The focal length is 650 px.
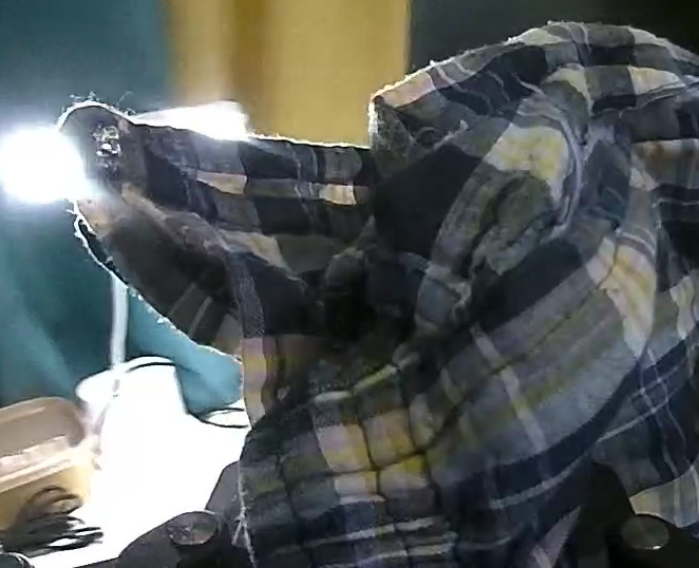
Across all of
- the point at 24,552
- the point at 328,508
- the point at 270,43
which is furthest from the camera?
the point at 270,43

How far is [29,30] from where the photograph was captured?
39.9cm

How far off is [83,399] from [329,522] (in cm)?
48.7

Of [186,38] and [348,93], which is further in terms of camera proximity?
[348,93]

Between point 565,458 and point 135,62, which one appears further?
point 135,62

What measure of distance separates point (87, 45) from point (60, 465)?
300 millimetres

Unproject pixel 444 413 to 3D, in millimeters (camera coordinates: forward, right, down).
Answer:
(86, 13, 18)

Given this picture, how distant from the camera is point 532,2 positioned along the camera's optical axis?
28.77 inches

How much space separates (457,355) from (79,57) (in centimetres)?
41.3

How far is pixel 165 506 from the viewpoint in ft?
1.533

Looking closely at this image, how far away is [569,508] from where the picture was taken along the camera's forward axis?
3.38 inches

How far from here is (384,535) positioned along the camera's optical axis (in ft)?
0.259

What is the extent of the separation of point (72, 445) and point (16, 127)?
0.241 metres

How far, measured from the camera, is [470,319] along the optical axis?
90mm

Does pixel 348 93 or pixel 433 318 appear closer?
pixel 433 318

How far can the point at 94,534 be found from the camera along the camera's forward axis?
16.86 inches

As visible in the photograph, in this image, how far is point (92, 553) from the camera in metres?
0.412

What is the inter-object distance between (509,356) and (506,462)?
0.050 feet

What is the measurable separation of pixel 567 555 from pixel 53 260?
0.483 metres

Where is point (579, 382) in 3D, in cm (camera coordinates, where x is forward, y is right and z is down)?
(8.9, 3.3, 1.5)

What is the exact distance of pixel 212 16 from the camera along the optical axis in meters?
0.421

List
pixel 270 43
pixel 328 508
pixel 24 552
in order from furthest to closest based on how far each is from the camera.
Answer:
1. pixel 270 43
2. pixel 24 552
3. pixel 328 508

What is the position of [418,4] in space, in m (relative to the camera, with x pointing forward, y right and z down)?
(0.668, 0.073, -0.309)
